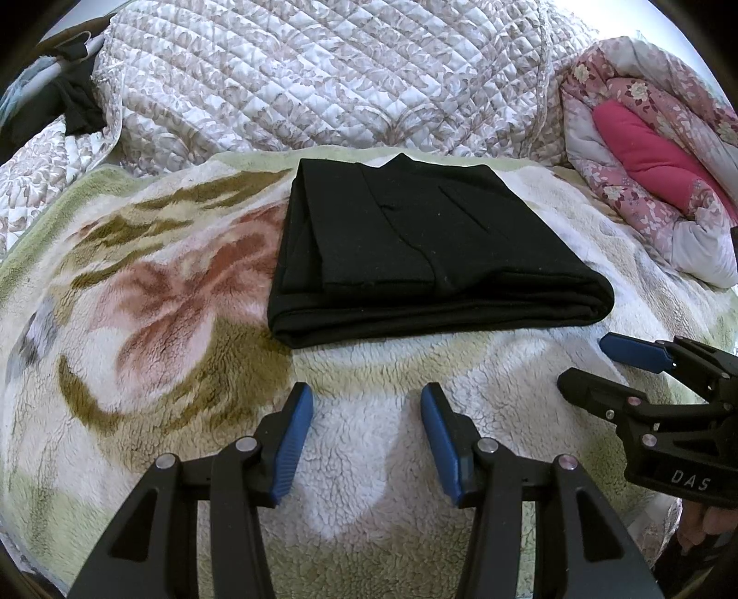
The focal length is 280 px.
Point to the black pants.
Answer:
(415, 249)

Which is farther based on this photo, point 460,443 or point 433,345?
point 433,345

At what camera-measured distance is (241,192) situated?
0.888 feet

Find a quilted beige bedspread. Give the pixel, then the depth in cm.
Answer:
(332, 79), 31.5 cm

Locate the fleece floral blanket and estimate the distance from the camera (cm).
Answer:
(152, 323), 15.1 cm

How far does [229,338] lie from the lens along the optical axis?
0.435 ft

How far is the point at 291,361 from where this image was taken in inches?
5.01

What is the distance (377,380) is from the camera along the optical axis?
4.84 inches

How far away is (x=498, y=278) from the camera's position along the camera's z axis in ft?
0.408

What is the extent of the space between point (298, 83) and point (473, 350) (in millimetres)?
432

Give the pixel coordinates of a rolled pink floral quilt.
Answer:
(655, 152)

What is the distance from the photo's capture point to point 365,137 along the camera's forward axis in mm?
372

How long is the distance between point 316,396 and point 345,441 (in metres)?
0.024

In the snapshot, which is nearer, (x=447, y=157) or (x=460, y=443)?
(x=460, y=443)

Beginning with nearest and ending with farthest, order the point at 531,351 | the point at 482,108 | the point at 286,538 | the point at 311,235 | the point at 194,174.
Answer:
the point at 286,538 < the point at 531,351 < the point at 311,235 < the point at 194,174 < the point at 482,108

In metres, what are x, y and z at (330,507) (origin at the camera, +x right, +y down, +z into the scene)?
(-0.013, 0.069, 0.085)

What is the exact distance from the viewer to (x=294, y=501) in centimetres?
8.6

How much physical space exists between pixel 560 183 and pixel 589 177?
173mm

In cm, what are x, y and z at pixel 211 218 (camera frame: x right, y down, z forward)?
(-14.8, -9.5, 23.5)

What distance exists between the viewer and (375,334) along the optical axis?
5.21 inches

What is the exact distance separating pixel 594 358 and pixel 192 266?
0.289 metres
